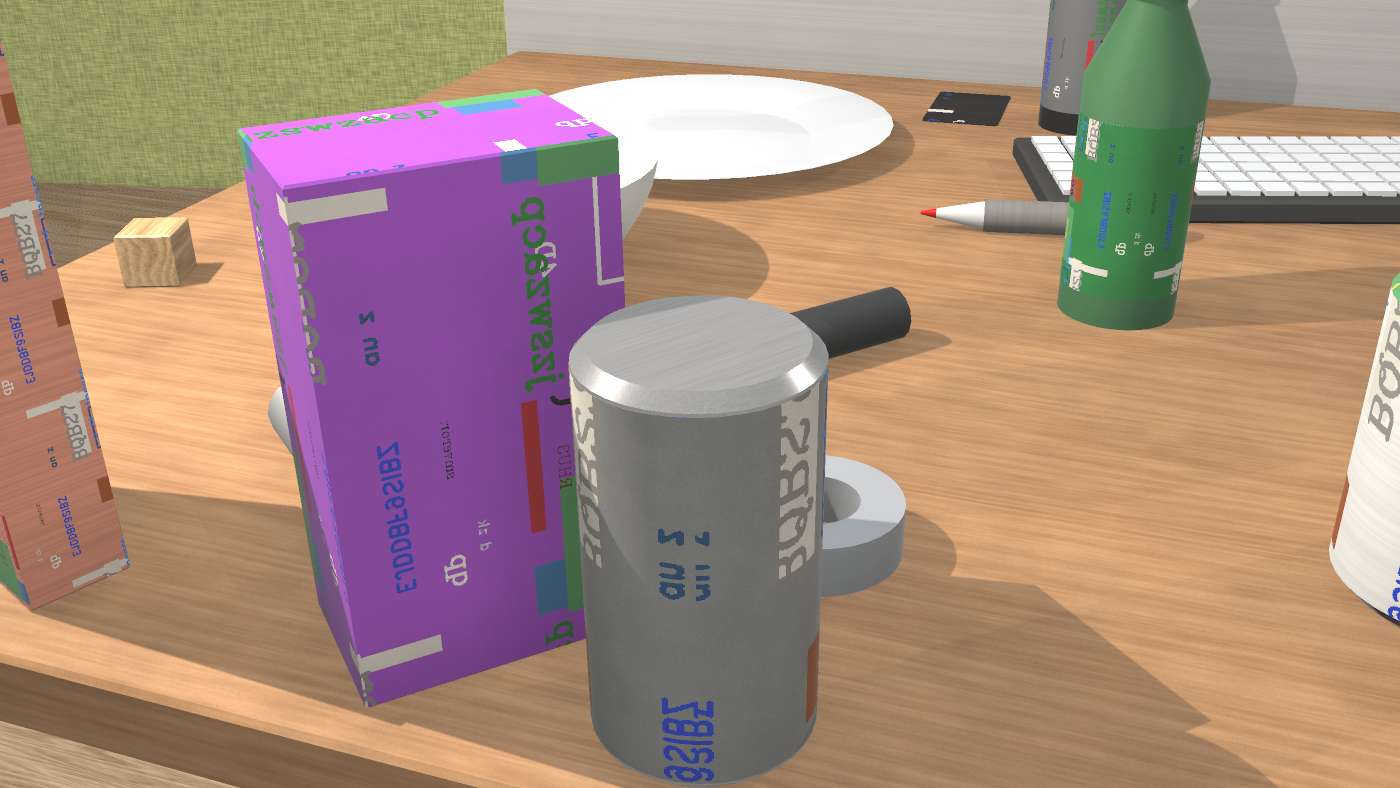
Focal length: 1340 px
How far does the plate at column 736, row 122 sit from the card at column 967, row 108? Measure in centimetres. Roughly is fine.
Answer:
18
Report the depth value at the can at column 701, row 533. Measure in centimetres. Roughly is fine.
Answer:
33
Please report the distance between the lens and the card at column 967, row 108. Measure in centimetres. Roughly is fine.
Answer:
99
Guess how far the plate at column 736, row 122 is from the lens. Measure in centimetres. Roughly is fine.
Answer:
96
